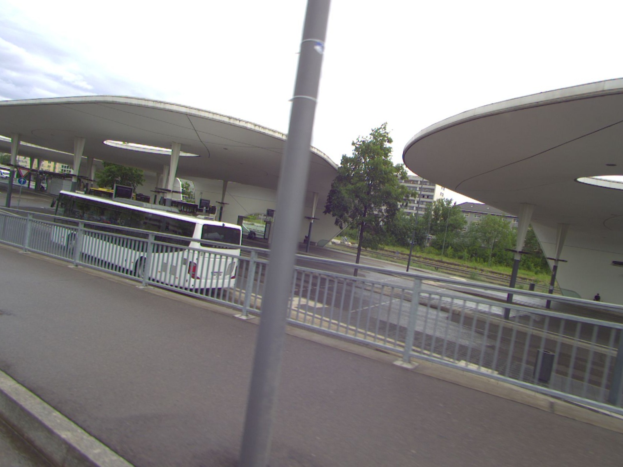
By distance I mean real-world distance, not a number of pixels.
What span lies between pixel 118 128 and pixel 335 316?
15714 mm

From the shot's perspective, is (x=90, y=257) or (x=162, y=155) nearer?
(x=90, y=257)

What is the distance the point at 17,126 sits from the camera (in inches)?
1177

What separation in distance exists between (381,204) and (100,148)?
28994 millimetres

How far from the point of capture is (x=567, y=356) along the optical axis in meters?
16.1

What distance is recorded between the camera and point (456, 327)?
18.2m

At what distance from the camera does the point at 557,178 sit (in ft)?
46.6

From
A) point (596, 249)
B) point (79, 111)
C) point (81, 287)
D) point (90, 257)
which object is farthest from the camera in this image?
point (596, 249)

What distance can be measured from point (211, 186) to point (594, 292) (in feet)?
184

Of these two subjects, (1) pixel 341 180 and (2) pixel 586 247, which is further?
(2) pixel 586 247

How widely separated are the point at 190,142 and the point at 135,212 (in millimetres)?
5218

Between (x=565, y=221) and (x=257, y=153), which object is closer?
(x=257, y=153)

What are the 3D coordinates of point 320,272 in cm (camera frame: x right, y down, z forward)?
(12, 49, 496)

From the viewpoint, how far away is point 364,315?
17.9 meters

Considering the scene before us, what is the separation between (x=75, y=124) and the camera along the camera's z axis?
24182 millimetres

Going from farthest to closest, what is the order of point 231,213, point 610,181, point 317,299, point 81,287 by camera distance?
1. point 231,213
2. point 610,181
3. point 81,287
4. point 317,299

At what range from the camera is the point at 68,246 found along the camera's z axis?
872 cm

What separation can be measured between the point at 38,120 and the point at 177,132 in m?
12.5

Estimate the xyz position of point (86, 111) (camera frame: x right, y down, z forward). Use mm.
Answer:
(-11565, -6050, 20790)

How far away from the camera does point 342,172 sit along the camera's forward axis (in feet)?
86.1

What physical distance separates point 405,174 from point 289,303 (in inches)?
564

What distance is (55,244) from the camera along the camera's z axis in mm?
9117

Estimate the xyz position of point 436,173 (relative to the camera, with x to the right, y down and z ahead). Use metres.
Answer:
(6.15, -2.85, 18.62)
